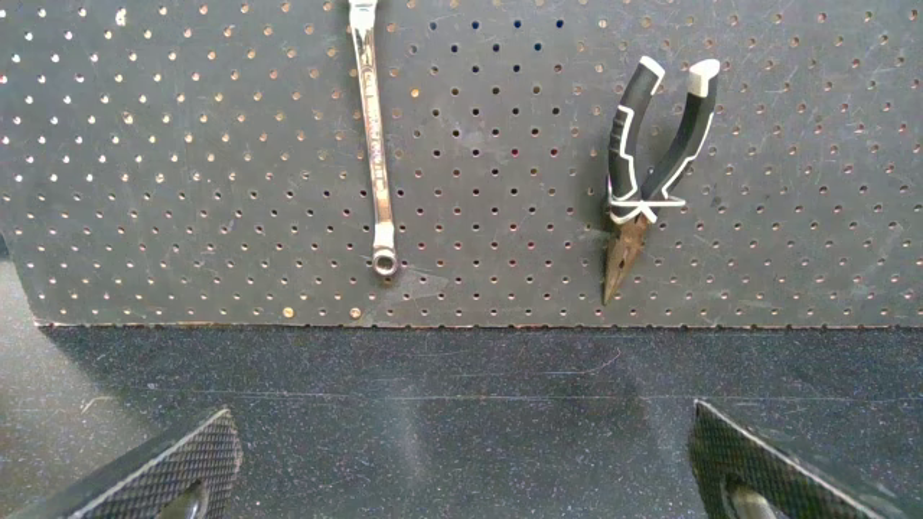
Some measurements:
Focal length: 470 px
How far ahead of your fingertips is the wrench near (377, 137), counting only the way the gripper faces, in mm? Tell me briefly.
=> 237 millimetres ahead.
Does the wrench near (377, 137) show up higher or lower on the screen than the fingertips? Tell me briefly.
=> The wrench near (377, 137) is higher in the photo.
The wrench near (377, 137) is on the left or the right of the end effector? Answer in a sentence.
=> That's left.
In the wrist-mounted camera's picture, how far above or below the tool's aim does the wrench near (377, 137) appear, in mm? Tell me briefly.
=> Just 9 millimetres up.
